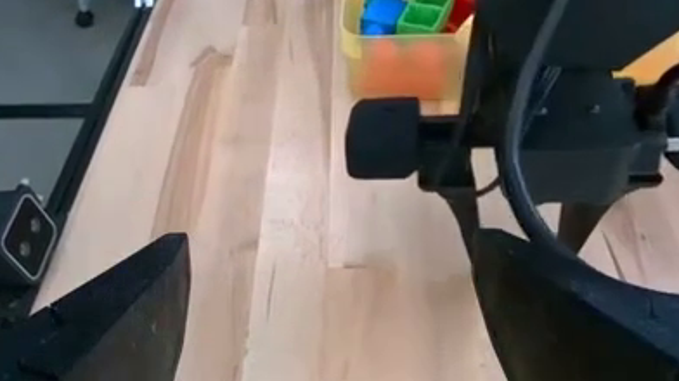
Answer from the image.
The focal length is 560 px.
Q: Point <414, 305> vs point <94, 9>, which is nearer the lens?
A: point <414, 305>
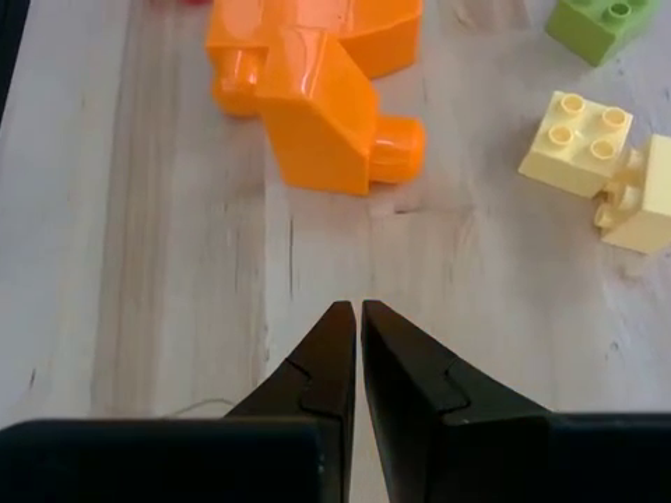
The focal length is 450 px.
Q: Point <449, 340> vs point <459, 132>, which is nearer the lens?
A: point <449, 340>
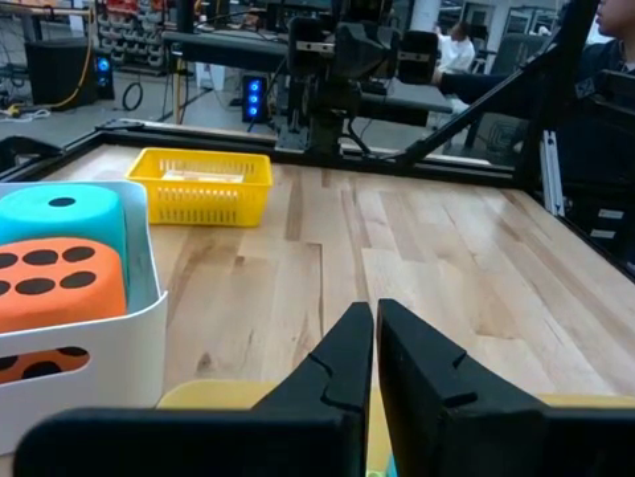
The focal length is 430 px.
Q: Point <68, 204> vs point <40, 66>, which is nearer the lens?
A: point <68, 204>
